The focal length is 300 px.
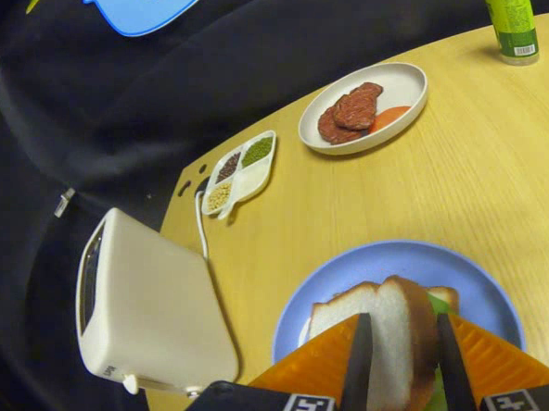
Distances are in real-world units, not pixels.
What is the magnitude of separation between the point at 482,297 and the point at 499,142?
19.5cm

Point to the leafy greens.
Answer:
(437, 409)

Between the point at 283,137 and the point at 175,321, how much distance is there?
38.7cm

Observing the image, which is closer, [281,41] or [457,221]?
[457,221]

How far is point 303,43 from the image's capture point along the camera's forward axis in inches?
20.86

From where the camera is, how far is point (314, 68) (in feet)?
1.880

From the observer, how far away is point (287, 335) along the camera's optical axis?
0.805ft

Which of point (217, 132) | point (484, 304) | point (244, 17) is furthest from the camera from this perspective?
point (217, 132)

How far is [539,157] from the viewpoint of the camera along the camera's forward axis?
203mm

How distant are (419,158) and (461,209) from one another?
3.70 inches

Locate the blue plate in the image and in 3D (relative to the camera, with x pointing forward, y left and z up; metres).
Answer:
[479, 291], at (0.169, -0.137, -0.073)

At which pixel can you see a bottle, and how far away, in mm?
[509, 8], 212 mm

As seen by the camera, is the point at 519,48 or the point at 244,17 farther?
the point at 244,17

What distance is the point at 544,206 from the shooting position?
0.178 m

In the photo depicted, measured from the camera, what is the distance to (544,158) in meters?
0.197

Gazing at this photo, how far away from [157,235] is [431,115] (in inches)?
14.99

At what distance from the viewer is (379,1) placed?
429 millimetres

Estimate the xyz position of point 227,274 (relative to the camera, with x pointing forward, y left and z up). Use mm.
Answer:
(394, 68, -101)

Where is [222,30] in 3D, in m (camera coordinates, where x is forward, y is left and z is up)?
(0.518, 0.150, 0.387)

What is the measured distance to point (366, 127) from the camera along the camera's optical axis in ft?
1.199
